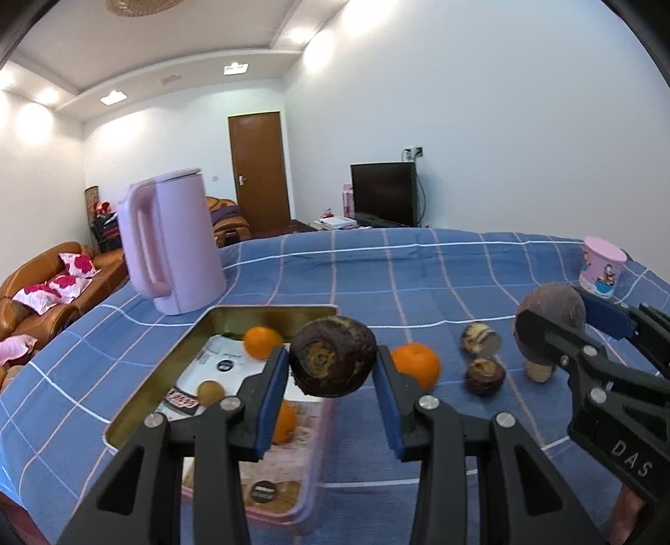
<question>Is point (131, 288) less than 20cm away from where the picture was taken? Reply YES or NO.</question>
<answer>NO</answer>
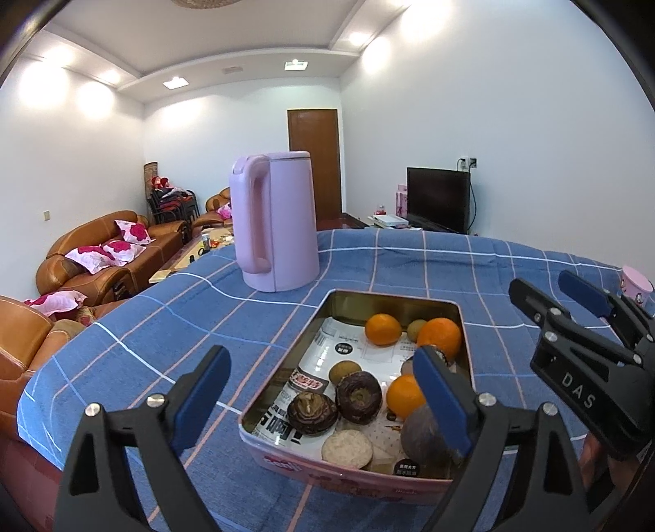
<question>Is point (411, 208) less than 400cm away from where the picture was taken? Reply YES or NO.</question>
<answer>YES</answer>
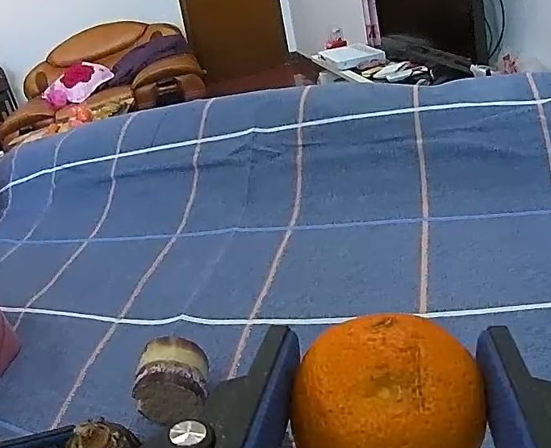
<question>Is point (550, 288) less than 33cm away from where the picture was taken? Reply YES or NO.</question>
<answer>YES</answer>
